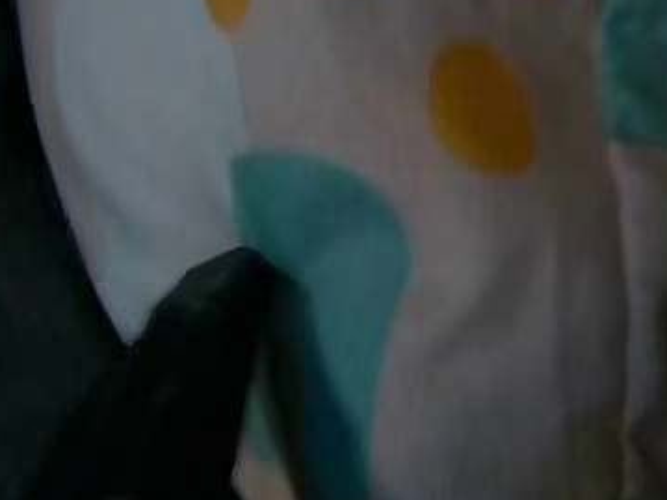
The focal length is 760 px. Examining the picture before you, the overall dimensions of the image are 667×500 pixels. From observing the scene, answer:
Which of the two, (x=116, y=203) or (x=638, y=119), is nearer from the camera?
(x=638, y=119)

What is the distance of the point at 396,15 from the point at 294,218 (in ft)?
0.093

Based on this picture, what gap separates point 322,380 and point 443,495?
21 mm

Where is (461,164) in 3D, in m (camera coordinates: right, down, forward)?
(0.014, -0.009, 0.082)

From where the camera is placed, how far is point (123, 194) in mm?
123

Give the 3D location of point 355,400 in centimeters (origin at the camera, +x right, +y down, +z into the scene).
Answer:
(0.3, 1.8, 9.4)

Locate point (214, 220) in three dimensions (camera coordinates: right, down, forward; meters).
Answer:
(-0.016, -0.004, 0.109)

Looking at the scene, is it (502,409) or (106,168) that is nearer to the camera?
(502,409)

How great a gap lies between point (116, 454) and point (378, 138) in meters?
0.042

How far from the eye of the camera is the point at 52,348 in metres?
0.147

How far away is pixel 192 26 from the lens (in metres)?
0.104

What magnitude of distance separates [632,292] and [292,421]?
0.154ft

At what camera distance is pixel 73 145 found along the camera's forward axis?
131 millimetres

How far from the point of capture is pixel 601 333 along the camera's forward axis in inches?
3.20

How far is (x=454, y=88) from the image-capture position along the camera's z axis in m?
0.083

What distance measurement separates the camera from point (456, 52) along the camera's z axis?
0.083 meters

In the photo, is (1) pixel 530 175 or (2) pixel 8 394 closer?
(1) pixel 530 175

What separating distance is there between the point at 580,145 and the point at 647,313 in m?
0.020

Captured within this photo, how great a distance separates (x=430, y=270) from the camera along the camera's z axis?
85mm

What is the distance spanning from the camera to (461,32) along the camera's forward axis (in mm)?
83

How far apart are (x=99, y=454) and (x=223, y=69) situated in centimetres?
5.0
